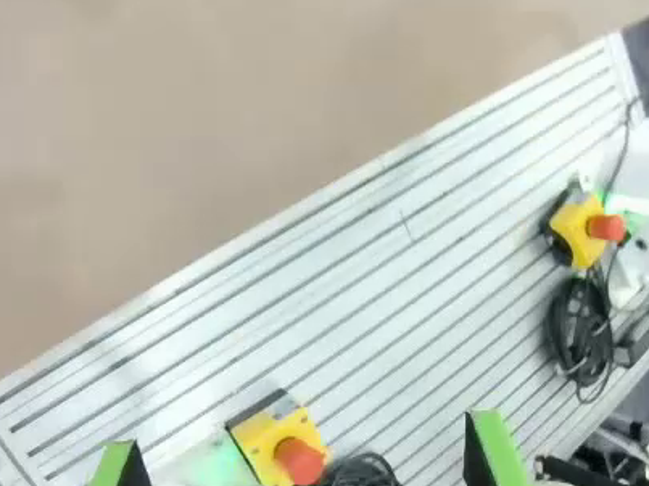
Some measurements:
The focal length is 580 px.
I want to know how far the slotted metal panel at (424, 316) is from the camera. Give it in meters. 0.689 m
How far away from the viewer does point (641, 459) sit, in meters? 0.807 m
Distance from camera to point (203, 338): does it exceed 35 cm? yes
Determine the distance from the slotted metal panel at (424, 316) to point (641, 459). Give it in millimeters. 487 mm
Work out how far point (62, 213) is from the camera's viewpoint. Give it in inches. 14.3 in
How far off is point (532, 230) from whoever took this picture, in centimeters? 76.2 cm
